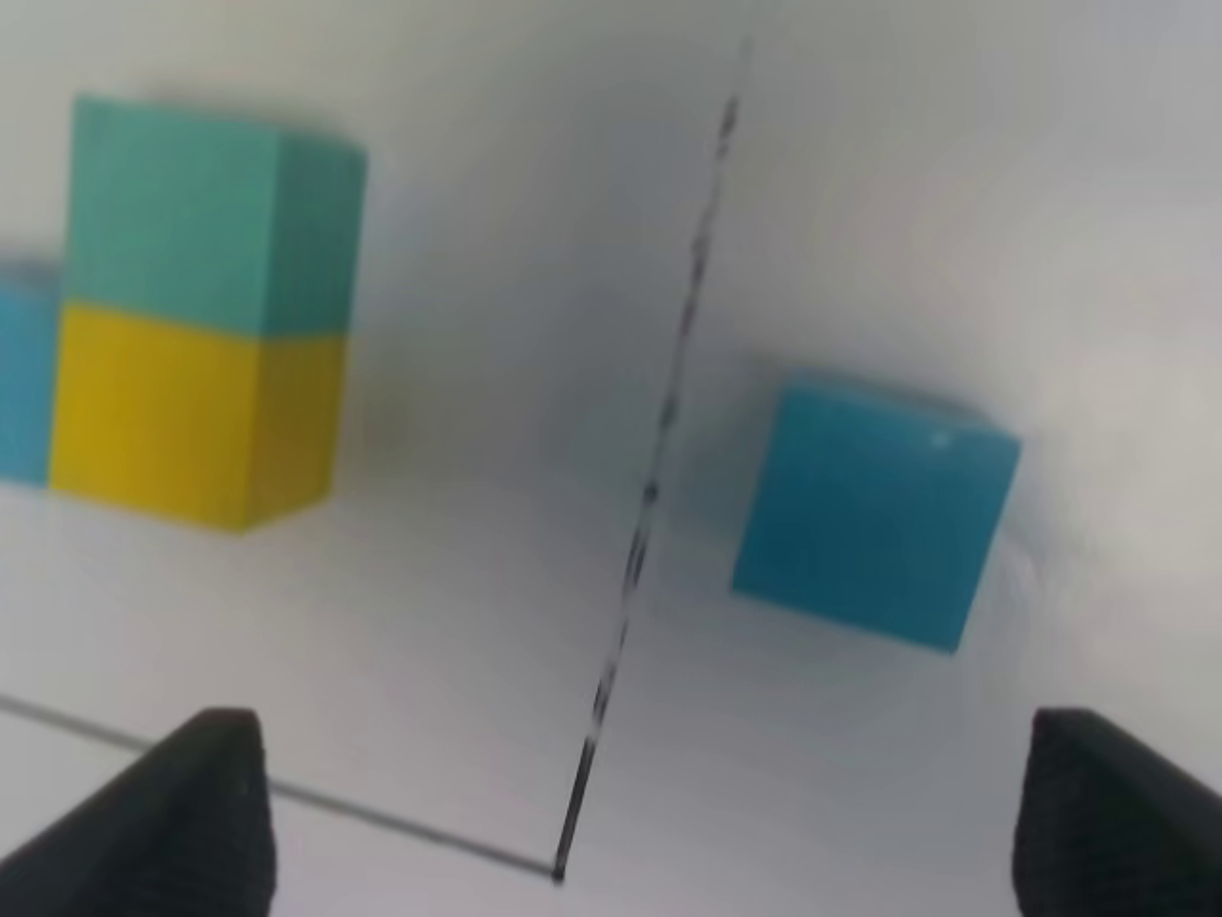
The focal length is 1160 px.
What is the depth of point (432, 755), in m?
0.278
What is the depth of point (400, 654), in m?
0.275
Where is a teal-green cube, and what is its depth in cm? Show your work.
Pixel: (218, 224)
Edges: (70, 203), (358, 240)
Span in the image = √((358 - 70)² + (240 - 203)²) = 290 px
Real span ≈ 5.4 cm
Depth = focal length × real span / span in the image = 1160 × 5.4 / 290 = 21.6 cm
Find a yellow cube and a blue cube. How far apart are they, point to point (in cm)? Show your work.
Yellow cube: pixel (184, 421), depth ≈ 21.1 cm
Blue cube: pixel (881, 497), depth ≈ 19.6 cm
Difference across the image ≈ 12.3 cm
Depth difference = 21.1 - 19.6 = 1.5 cm
Total distance = √(difference across the image² + depth difference²) = √(12.3² + 1.5²) = 12.4 cm
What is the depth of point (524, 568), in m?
0.264
